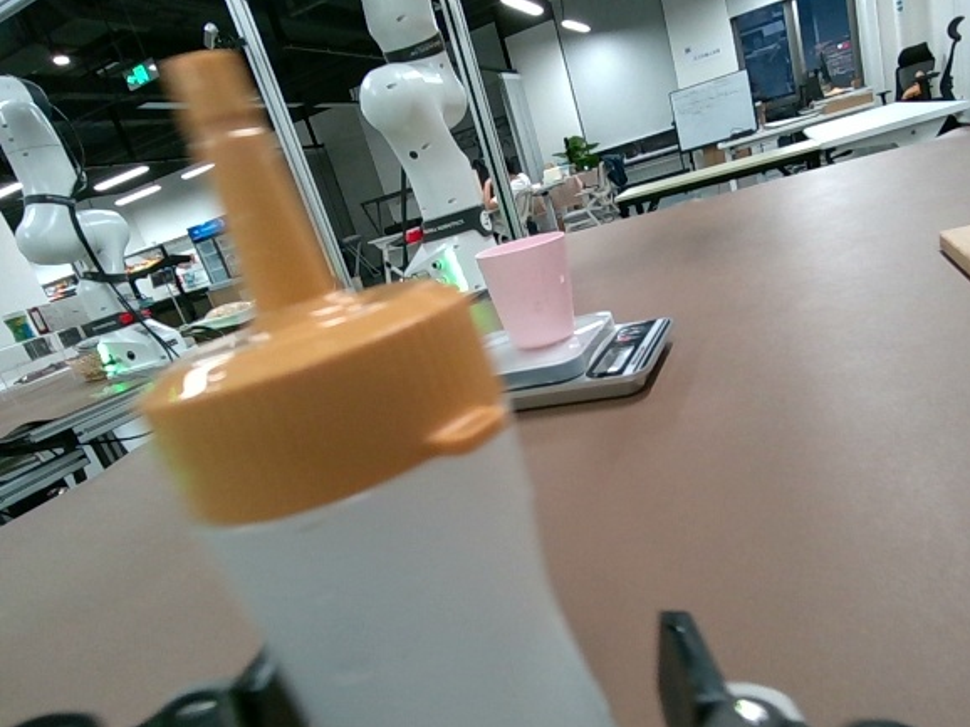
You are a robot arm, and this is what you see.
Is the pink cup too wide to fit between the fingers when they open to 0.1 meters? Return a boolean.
false

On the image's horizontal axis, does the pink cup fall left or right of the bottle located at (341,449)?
right

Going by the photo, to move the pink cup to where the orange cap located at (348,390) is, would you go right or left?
left

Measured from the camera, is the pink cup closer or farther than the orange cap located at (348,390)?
farther

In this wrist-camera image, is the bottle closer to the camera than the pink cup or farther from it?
closer

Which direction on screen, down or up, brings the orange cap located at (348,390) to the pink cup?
up

